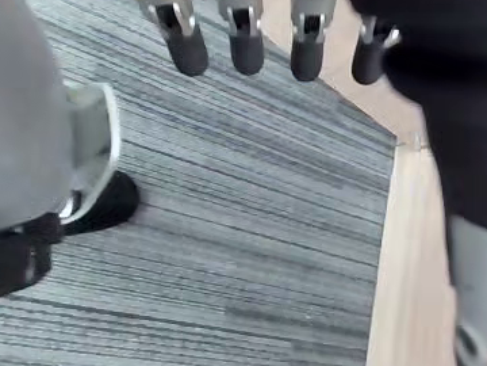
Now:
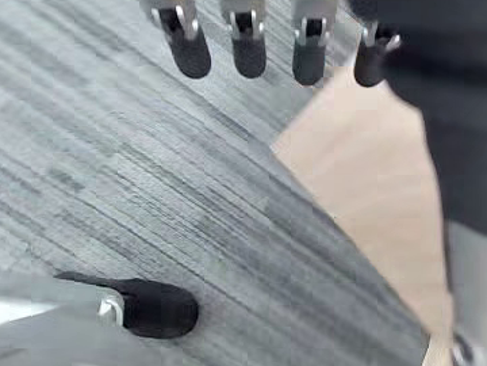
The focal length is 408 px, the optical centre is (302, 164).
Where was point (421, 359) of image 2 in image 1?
[389, 174]
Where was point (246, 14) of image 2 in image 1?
on the gripper
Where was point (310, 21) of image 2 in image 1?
on the gripper
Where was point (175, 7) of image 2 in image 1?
on the gripper
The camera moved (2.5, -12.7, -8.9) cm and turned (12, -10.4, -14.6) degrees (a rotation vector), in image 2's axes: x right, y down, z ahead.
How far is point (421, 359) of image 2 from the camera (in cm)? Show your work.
Match in image 1: (389, 174)
Lens distortion: small
With the camera's turn undone = (389, 174) rotated by (-12, 10.4, 14.6) degrees = (457, 298)
Disparity in y = 298 − 359 = -61 px
Pixels from centre = 298 − 164 = 134 px
Depth = (focal length × move down − pixels from centre × move ahead) ÷ disparity = (408 × (-12.7) − 134 × (-8.9)) ÷ (-61) = (-5181.6 − (-1192.6)) ÷ (-61) = -3989 ÷ (-61) = 65.4 cm
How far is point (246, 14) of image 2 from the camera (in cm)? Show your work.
Match in image 1: it moves with the camera, so can't triangulate
Depth by eye ≈ 13.7 cm
